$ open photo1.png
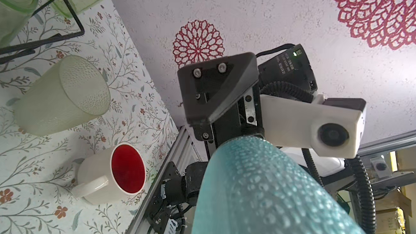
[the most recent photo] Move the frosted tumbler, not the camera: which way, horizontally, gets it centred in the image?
right
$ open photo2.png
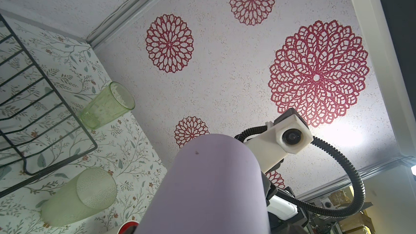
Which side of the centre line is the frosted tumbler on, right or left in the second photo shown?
left
